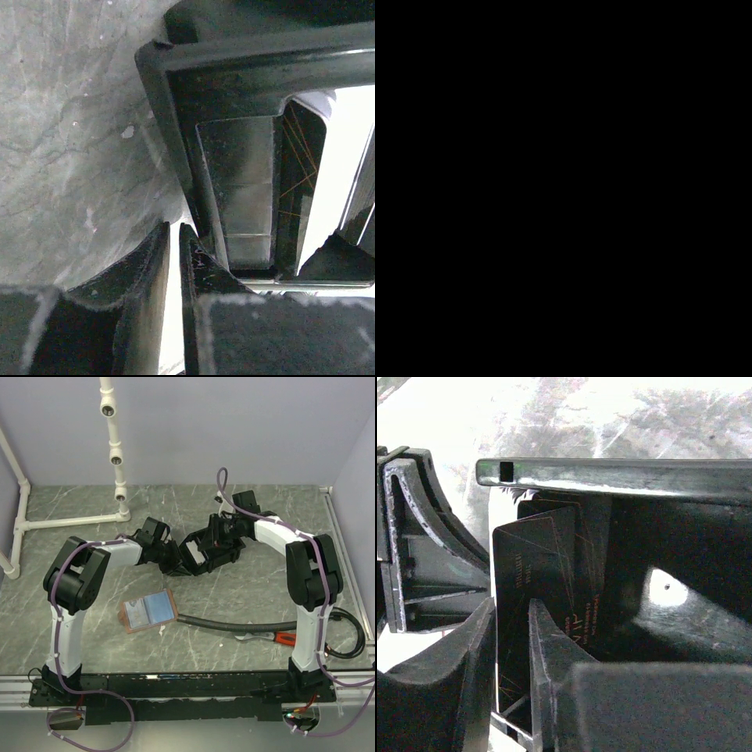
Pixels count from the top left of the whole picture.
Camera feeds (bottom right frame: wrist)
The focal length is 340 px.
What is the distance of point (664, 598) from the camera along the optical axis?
175 millimetres

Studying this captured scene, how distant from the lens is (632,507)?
17.3 centimetres

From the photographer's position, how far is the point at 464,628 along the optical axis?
0.101m

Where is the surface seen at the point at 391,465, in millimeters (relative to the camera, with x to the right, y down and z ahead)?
(-84, -48, 156)

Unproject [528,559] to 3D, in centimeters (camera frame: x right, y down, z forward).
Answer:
(-1.5, -0.2, 14.0)

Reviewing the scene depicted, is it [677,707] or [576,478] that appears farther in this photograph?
[576,478]

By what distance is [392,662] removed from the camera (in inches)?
16.07

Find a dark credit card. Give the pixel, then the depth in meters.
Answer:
(533, 564), 0.143 meters

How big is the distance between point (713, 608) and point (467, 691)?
0.129 meters

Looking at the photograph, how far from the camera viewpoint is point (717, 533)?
0.507 ft

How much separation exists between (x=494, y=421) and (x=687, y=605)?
16.2 cm

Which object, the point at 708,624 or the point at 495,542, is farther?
the point at 708,624

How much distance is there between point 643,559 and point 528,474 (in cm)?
8.8

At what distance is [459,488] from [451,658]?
0.200 m

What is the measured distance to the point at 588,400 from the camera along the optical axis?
0.177m

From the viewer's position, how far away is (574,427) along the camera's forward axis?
0.186 m

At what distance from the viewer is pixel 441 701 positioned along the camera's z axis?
0.047 m

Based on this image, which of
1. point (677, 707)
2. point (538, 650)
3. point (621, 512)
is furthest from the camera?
point (621, 512)
